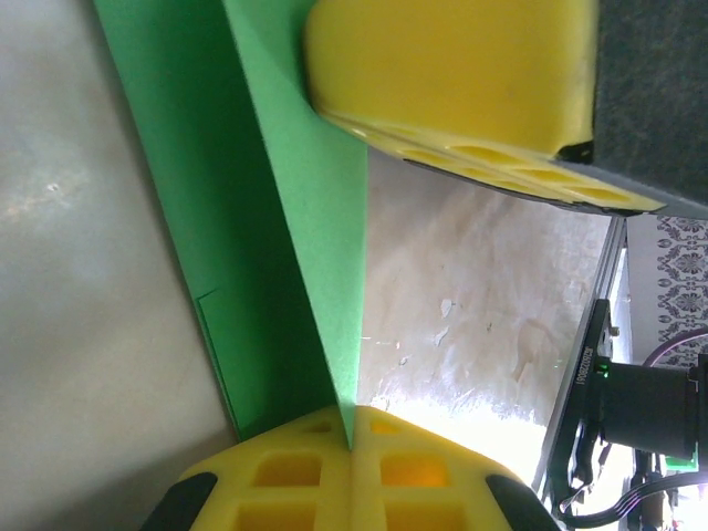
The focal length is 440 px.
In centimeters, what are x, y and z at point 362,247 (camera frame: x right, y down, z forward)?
(0.3, -0.4, 8.2)

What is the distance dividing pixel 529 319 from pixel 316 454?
188mm

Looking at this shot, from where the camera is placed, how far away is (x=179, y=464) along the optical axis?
0.237ft

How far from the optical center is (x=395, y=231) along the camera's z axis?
0.408 feet

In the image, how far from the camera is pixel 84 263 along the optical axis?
2.38 inches

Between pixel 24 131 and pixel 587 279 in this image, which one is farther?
pixel 587 279

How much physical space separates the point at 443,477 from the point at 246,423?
0.037 metres

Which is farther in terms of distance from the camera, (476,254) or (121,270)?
(476,254)

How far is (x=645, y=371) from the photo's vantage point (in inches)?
12.57

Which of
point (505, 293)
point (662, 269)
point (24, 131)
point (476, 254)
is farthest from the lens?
point (662, 269)

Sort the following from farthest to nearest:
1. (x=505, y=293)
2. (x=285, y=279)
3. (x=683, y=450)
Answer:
(x=683, y=450) → (x=505, y=293) → (x=285, y=279)

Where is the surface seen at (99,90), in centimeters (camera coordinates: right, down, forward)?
(-3.5, -2.5, 6.1)

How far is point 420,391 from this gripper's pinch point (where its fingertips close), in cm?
4.9

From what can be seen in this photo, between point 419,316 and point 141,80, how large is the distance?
10.0 cm

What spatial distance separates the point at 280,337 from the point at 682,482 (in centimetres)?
33.8

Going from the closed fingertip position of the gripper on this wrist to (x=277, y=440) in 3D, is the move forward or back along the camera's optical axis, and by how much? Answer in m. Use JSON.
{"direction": "back", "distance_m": 0.019}

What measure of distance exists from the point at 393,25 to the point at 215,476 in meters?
0.068

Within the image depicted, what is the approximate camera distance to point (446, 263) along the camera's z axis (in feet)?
0.494

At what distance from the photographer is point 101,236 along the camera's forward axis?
6.2cm

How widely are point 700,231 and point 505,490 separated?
2.027ft

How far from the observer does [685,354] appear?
0.594 m

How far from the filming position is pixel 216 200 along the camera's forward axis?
0.071m

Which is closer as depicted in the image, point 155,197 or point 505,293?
point 155,197

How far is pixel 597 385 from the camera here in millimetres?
322

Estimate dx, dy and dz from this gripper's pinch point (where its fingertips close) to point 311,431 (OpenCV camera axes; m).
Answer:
(-0.007, -0.005, -0.015)

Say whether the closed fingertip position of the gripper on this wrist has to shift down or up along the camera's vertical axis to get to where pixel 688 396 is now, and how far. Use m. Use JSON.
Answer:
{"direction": "down", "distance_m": 0.052}

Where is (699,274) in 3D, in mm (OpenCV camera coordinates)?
(445, 7, 542)
